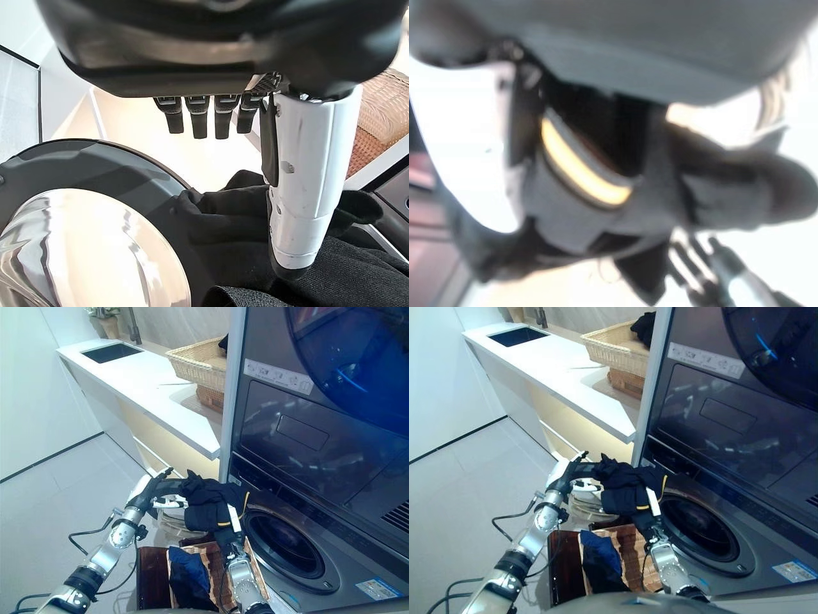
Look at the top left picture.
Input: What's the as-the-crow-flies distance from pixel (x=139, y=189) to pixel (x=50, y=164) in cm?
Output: My estimate is 10.0 cm.
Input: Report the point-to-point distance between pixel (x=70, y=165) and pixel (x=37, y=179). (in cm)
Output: Roughly 4.3 cm in a straight line.
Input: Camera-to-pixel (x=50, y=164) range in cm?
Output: Around 22.0 cm.
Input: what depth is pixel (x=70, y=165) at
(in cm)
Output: Roughly 21.8 cm from the viewpoint.
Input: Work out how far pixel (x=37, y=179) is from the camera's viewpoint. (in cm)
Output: About 22.4 cm.
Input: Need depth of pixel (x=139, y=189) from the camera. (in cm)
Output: 21.4 cm, roughly.
